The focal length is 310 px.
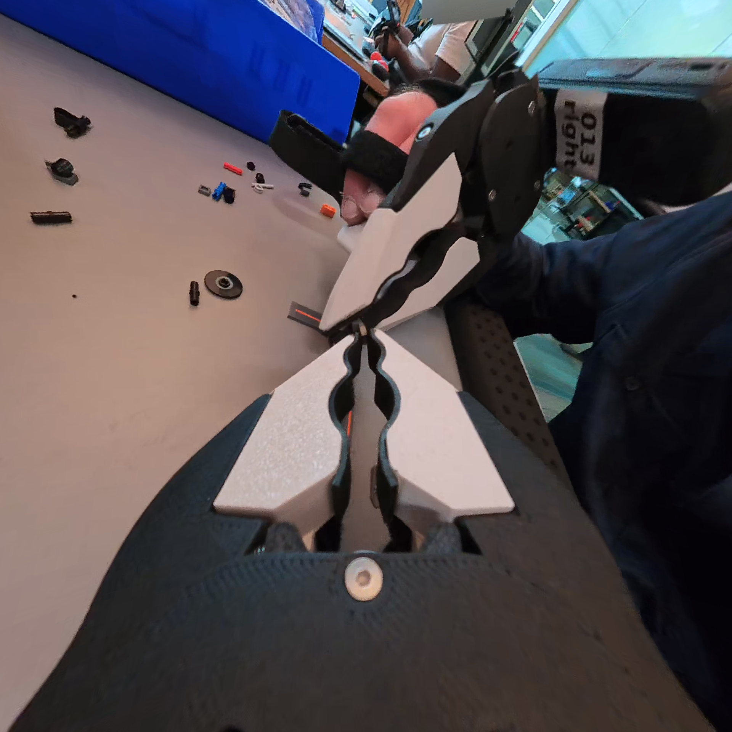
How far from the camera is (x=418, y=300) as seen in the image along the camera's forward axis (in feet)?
0.556

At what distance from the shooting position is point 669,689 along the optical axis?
42 mm

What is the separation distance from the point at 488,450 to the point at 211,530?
64mm

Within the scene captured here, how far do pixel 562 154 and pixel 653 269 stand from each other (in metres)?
0.233

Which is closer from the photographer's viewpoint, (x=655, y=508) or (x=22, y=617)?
(x=22, y=617)

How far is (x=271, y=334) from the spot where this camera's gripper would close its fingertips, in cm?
8.8

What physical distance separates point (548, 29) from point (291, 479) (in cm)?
451.7

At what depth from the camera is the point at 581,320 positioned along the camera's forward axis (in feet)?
1.257

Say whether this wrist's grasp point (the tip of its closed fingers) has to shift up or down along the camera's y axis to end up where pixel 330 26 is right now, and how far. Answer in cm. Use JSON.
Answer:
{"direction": "up", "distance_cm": 123.6}

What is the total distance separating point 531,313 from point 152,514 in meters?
0.447

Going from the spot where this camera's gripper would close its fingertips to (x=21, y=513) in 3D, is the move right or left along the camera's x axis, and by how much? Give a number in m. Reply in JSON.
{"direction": "left", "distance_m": 0.123}

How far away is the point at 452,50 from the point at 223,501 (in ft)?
6.197

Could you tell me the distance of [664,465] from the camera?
26.8 centimetres

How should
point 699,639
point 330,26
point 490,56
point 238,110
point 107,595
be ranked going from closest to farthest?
point 107,595 < point 699,639 < point 238,110 < point 330,26 < point 490,56

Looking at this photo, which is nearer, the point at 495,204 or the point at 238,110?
the point at 495,204

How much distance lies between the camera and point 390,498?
7.3cm

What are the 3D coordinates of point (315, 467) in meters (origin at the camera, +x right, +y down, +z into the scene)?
(-0.012, 0.024, 0.072)

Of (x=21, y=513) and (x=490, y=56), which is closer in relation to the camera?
(x=21, y=513)

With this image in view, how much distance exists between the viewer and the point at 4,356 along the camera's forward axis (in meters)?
0.129

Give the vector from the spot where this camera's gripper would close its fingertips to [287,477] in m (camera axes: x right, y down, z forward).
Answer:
(-0.018, 0.041, -0.082)

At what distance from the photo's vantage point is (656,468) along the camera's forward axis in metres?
0.272

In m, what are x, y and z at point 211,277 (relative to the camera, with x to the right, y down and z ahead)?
(-0.103, -0.059, 0.205)

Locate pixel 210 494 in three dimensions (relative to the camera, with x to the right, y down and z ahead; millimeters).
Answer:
(-33, 28, 66)

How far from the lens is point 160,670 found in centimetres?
4.0

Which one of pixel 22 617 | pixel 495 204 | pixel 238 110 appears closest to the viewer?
pixel 22 617

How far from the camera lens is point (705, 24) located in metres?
2.594

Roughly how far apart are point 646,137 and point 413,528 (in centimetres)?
17.2
